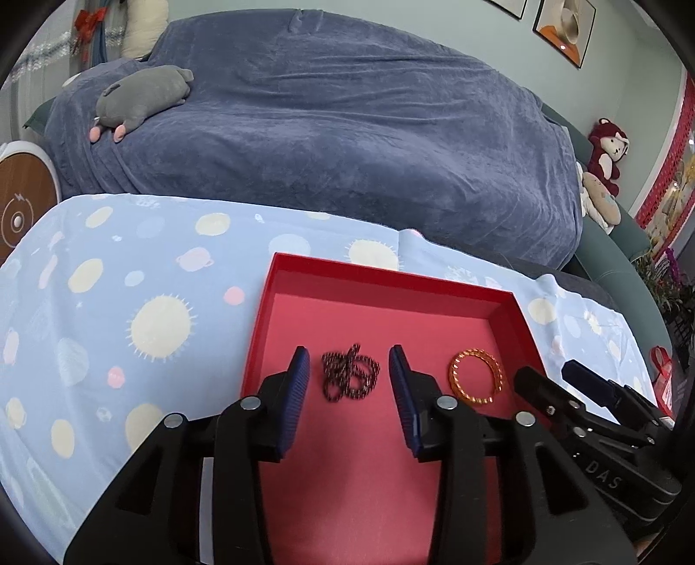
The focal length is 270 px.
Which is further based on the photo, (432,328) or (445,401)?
(432,328)

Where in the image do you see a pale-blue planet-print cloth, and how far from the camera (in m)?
(130,304), 0.186 m

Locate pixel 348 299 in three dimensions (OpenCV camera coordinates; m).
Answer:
(0.001, 0.015, 0.239)

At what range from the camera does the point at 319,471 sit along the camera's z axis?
144mm

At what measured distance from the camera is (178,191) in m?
0.623

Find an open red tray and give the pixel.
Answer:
[278,278]

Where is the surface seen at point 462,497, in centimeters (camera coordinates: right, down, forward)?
(2.6, 4.8, 4.1)

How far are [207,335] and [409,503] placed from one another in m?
0.200

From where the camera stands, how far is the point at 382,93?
84.4cm

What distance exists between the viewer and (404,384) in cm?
9.2

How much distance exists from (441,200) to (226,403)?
0.757 m

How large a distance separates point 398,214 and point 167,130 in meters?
0.757

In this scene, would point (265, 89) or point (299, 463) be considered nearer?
point (299, 463)

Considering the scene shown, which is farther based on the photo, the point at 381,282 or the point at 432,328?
the point at 432,328

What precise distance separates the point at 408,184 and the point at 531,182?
25.66 inches

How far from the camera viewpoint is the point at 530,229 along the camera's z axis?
81.1 cm

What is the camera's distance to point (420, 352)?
0.742ft

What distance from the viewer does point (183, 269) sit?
229 millimetres

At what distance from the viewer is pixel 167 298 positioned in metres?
0.203
